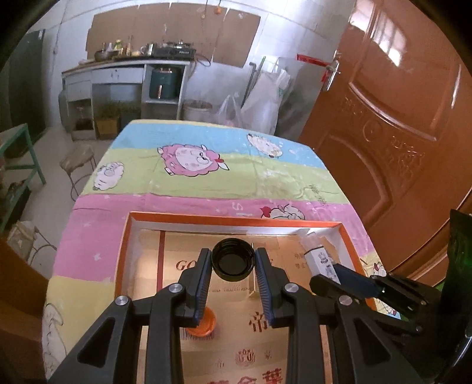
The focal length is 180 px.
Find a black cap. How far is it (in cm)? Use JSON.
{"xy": [234, 258], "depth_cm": 12.5}
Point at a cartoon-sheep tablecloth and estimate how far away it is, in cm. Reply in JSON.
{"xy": [192, 156], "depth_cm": 32.1}
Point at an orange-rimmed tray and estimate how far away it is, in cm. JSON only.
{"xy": [236, 220], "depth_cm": 20.8}
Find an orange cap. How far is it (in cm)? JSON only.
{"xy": [206, 323], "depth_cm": 13.7}
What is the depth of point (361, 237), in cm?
29.9
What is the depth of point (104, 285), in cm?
13.9
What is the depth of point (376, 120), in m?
0.460
